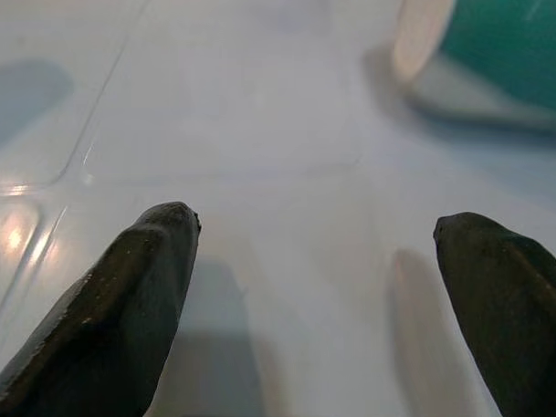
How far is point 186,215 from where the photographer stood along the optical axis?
0.305 feet

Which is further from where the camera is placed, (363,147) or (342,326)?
(363,147)

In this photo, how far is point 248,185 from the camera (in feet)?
0.43

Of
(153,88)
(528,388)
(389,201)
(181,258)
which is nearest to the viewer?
(528,388)

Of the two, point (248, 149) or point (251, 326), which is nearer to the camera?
point (251, 326)

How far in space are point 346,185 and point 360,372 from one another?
65 mm

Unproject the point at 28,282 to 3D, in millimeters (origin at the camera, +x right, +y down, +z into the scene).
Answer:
(-72, 21, 104)

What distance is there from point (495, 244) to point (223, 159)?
94 millimetres

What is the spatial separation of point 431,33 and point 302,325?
0.354 ft

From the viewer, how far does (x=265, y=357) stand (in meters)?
0.10

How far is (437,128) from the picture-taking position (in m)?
0.16

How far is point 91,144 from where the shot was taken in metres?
0.14

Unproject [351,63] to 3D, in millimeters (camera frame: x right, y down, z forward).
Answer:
(38, -75, 187)

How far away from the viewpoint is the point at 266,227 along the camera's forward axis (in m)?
0.12

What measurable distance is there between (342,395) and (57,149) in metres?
0.13

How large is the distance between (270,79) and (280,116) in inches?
1.03

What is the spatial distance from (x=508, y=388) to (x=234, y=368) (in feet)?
0.20

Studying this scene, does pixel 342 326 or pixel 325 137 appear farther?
pixel 325 137

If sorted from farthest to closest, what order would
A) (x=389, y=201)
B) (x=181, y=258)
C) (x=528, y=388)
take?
1. (x=389, y=201)
2. (x=181, y=258)
3. (x=528, y=388)

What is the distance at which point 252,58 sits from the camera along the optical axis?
0.18 meters

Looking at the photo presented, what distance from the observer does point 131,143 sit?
0.14 m

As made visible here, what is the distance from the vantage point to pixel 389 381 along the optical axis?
9.5cm

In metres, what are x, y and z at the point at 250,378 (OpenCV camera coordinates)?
(-0.007, 0.043, 0.092)
